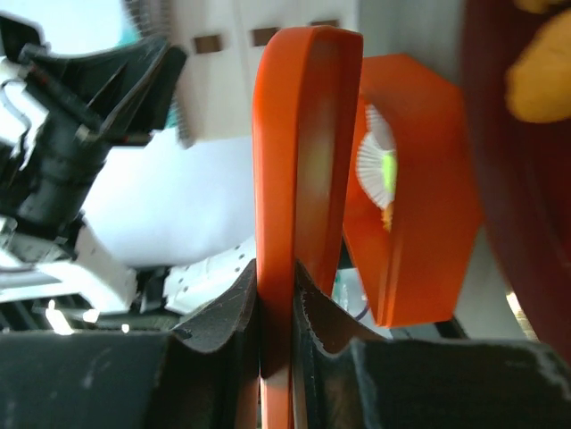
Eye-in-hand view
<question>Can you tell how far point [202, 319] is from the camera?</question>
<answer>3.3 inches</answer>
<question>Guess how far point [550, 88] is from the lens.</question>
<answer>5.0 inches</answer>
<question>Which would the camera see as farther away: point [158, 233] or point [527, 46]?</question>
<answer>point [158, 233]</answer>
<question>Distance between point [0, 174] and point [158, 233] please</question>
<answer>22.3 inches</answer>
